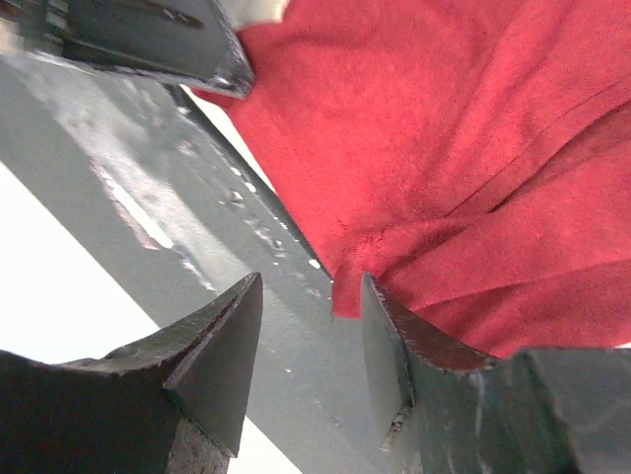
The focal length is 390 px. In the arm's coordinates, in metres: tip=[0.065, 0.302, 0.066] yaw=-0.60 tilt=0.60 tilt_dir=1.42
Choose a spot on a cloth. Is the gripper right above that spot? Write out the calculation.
Cloth: at (441, 142)
Spot straight below the gripper: (338, 245)
Gap right in the picture ≈ 0.043 m
Gap up in the picture ≈ 0.049 m
Picture right, in the arm's axes = (cos(yaw), sin(yaw)) = (cos(-0.60), sin(-0.60)) = (0.825, -0.565)
Picture up, in the arm's axes = (-sin(yaw), cos(yaw)) = (0.565, 0.825)
Move = gap right × picture right + gap up × picture up = 0.043 × (0.825, -0.565) + 0.049 × (0.565, 0.825) = (0.063, 0.016) m
Target = tip + move = (0.065, 0.302) + (0.063, 0.016) = (0.128, 0.318) m
Length of the move = √(0.063² + 0.016²) = 0.065 m
Lined up (within 0.02 m)? 0.065 ≥ 0.02, so no
